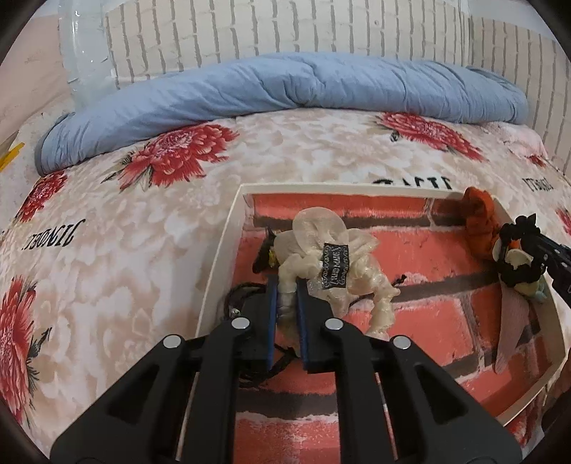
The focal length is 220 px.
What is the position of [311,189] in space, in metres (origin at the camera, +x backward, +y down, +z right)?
(-0.211, -0.037, 0.025)

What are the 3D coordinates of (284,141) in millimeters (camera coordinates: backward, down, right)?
(-353, -144, -1)

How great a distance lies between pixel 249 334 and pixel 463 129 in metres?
0.780

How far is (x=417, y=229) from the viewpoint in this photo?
20.2 centimetres

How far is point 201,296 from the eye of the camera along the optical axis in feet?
0.529

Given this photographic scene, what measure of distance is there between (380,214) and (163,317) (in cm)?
22.6

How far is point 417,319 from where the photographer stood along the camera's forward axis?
136mm

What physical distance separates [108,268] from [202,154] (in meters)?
0.247

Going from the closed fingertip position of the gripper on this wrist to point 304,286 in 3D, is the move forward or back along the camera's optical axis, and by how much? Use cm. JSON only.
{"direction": "back", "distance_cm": 2.9}

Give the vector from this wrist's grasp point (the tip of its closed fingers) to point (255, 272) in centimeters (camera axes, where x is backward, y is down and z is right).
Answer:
(-3.1, -0.1, -2.2)

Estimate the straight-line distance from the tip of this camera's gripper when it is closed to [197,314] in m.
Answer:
0.076

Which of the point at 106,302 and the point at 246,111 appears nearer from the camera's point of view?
the point at 106,302

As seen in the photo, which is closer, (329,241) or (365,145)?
(329,241)

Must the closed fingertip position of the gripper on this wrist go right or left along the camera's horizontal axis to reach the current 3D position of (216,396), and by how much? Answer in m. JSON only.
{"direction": "left", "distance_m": 0.018}

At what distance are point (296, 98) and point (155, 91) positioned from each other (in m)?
0.377

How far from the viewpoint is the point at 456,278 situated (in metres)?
0.156

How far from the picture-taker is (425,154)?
1.034ft

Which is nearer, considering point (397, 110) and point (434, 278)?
point (434, 278)

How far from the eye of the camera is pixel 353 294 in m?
0.114

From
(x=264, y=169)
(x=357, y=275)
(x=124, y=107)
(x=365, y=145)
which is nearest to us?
(x=357, y=275)

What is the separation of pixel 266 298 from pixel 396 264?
13.3 centimetres

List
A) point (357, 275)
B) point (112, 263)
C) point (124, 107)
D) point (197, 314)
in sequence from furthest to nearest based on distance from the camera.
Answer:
point (124, 107)
point (112, 263)
point (197, 314)
point (357, 275)

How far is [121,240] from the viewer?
8.18 inches

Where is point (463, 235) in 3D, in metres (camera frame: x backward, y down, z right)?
(-0.191, 0.009, 0.202)

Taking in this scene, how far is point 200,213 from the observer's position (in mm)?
232

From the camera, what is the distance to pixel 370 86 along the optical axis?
450 millimetres

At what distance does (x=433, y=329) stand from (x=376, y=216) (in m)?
0.127
